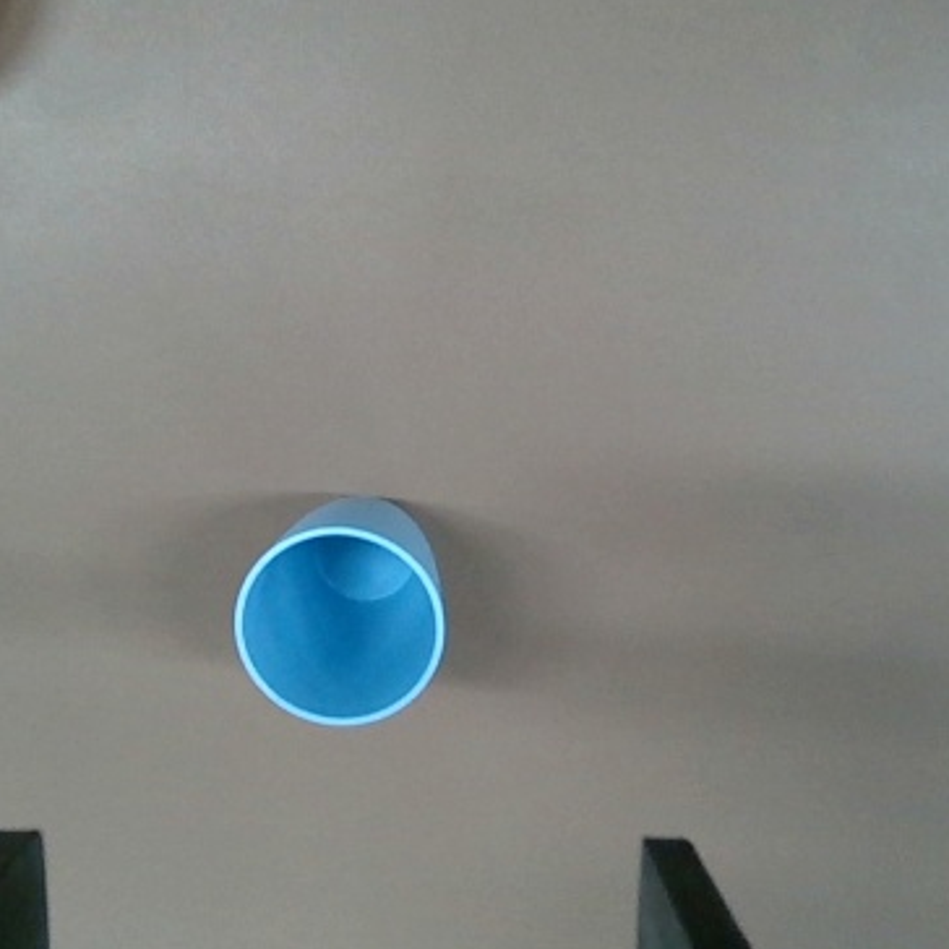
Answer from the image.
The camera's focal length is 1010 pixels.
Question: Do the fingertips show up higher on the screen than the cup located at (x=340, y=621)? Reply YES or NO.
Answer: NO

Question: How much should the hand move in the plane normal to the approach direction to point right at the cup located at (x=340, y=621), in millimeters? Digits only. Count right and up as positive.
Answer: -22, -33

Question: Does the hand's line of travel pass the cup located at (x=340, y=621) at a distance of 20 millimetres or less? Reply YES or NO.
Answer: NO

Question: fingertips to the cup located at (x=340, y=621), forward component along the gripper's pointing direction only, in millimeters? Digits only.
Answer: 297

